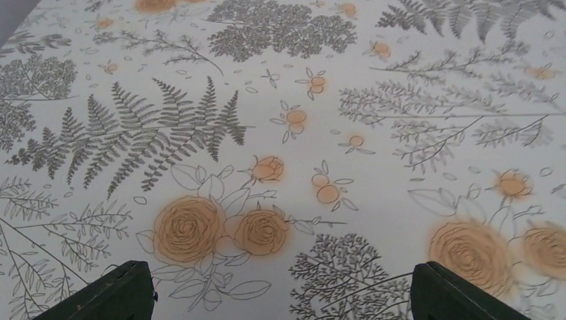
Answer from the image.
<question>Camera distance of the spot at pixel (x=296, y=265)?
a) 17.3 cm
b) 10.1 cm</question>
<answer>a</answer>
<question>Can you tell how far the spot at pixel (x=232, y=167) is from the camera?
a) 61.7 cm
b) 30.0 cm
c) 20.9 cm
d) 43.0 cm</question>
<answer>c</answer>
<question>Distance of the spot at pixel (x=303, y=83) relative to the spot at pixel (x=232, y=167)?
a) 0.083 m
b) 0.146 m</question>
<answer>a</answer>
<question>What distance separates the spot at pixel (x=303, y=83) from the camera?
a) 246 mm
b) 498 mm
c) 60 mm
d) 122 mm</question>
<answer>a</answer>
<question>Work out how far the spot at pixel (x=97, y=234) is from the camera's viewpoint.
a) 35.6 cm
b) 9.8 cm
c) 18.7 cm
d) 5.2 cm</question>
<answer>c</answer>
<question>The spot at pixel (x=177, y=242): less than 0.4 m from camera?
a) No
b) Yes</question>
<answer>b</answer>
